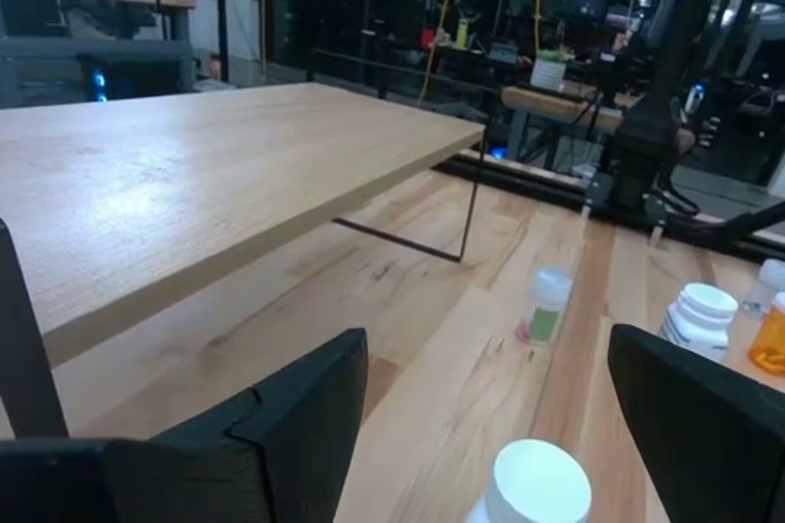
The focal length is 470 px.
> If the gripper is at the image centre, which way, left or right, must it move in the image to get away from the white bottle at (538,491)?
Left.
> Which side should I shove the white bottle at (538,491) from, left or right, so it slides out of the frame across the more distant side edge?
Right.
